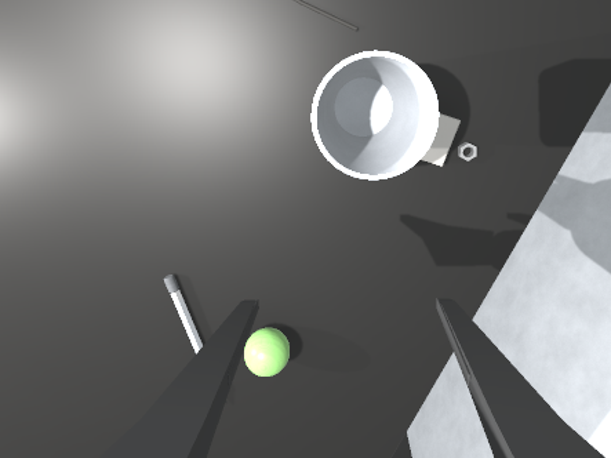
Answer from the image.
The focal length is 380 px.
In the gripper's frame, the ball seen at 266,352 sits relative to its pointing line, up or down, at 14.1 centimetres down.
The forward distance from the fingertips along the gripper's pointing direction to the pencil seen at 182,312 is 16.7 centimetres.
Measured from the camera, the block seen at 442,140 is 29.4 centimetres away.
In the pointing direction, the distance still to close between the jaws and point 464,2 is 18.5 centimetres.
